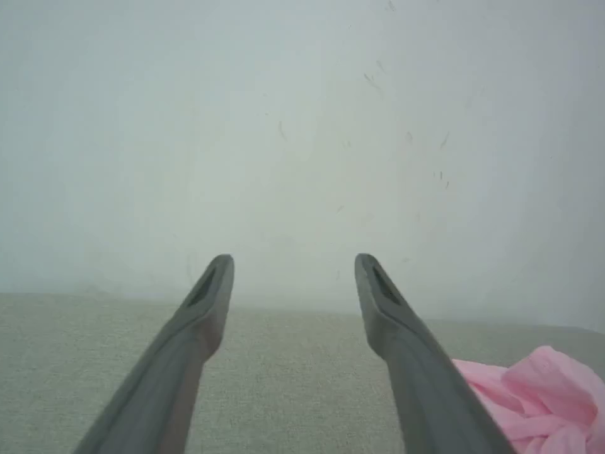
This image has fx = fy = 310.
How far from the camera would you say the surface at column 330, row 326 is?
0.412 m

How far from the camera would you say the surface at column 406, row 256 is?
0.582 m

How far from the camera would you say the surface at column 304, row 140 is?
0.465 m

